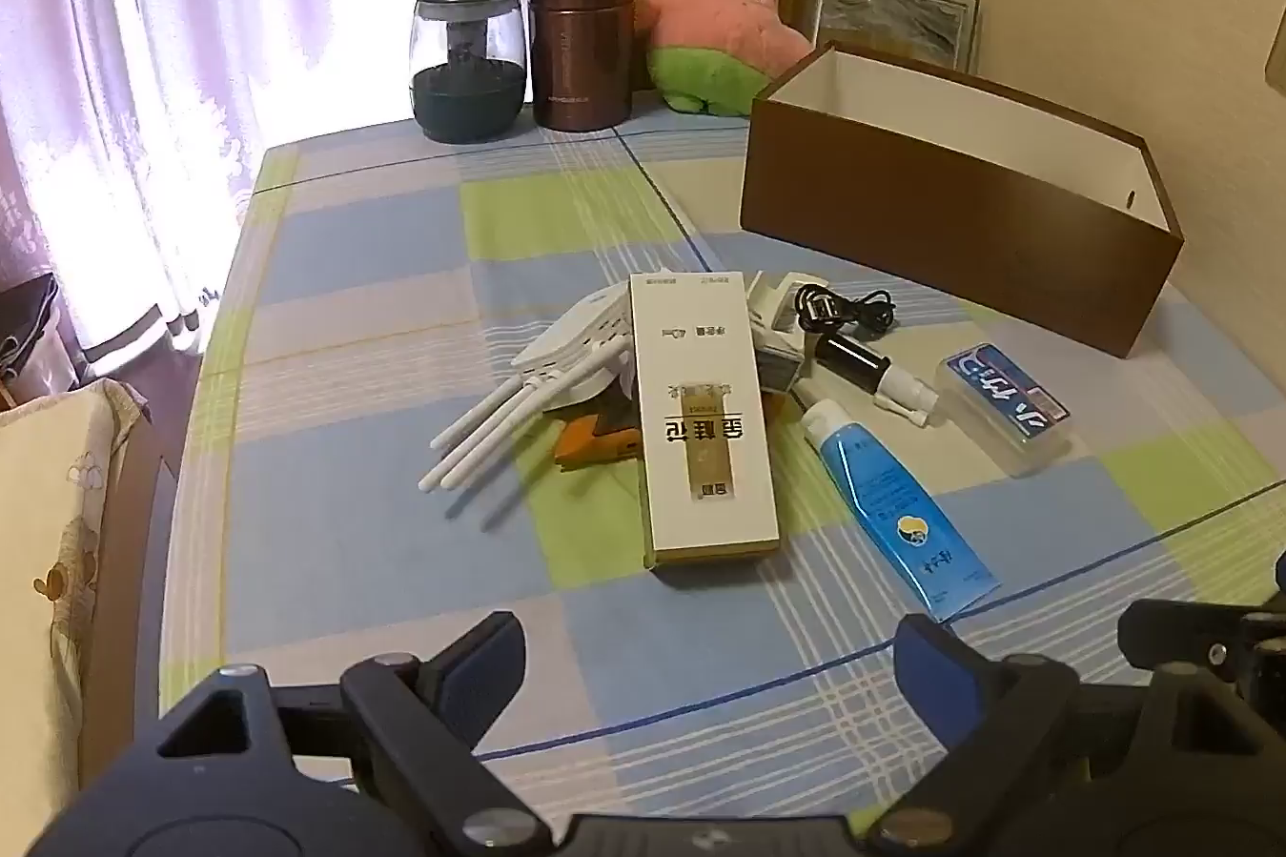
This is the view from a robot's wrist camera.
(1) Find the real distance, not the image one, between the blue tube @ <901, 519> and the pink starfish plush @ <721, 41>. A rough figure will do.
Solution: About 55 centimetres
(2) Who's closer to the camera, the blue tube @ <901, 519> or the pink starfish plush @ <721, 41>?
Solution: The blue tube
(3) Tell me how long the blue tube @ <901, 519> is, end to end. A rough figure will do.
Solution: About 14 centimetres
